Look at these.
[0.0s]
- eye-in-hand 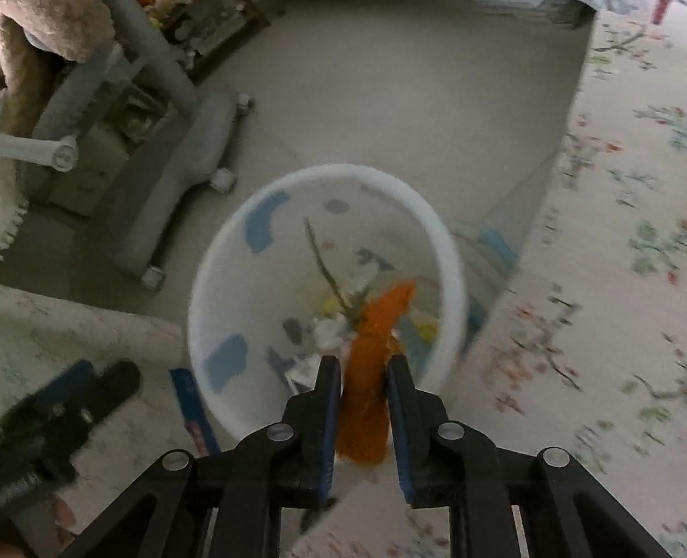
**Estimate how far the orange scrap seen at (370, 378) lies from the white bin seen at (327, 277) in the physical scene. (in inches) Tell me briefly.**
I'd say 9.0 inches.

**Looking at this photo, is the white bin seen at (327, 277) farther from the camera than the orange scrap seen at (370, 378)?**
Yes.

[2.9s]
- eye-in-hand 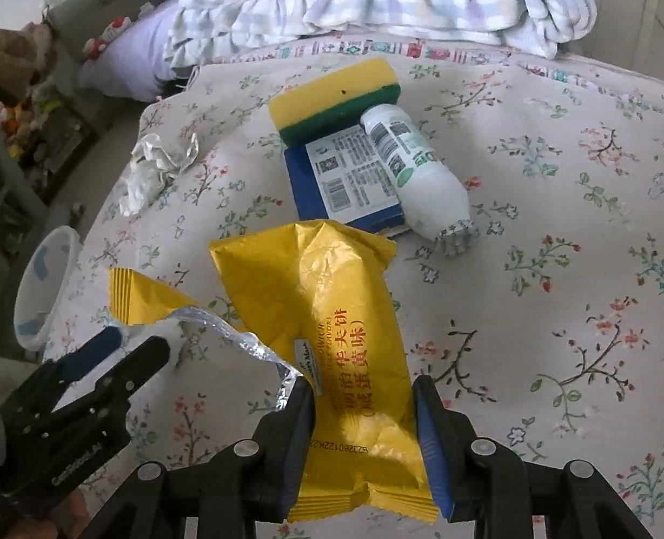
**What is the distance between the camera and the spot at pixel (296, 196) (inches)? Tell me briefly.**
The spot at pixel (296, 196) sits about 7.9 inches away.

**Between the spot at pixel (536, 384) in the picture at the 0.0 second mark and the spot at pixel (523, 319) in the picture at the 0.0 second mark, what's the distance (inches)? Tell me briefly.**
Estimated: 1.2 inches.

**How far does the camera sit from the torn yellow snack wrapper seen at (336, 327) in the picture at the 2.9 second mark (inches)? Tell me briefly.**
I'd estimate 4.2 inches.

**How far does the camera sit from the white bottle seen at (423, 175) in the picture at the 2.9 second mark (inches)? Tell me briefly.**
I'd estimate 6.4 inches.

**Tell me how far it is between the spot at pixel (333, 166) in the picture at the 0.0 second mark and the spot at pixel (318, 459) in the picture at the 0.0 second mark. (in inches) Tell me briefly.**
About 7.3 inches, straight-line.

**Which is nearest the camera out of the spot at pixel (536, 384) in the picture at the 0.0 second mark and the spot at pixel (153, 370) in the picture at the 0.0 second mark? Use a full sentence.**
The spot at pixel (536, 384) in the picture at the 0.0 second mark is closer.

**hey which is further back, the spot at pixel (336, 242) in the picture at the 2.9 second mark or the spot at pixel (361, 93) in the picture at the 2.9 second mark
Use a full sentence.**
The spot at pixel (361, 93) in the picture at the 2.9 second mark is further.

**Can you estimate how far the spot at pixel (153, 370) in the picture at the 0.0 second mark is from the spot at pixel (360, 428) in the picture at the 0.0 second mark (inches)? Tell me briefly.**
Around 23.3 inches, point to point.

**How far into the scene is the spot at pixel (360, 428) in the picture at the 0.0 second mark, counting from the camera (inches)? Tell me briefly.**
It's roughly 4.4 inches from the lens.

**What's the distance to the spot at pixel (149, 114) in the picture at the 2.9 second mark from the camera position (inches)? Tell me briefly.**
Roughly 15.0 inches.

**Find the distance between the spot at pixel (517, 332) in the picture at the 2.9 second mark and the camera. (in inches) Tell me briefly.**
Around 5.8 inches.

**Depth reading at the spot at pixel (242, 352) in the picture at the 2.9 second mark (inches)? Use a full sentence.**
The camera is 7.4 inches from the spot at pixel (242, 352) in the picture at the 2.9 second mark.

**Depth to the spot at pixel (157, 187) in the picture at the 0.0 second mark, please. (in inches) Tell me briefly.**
Its depth is about 30.4 inches.

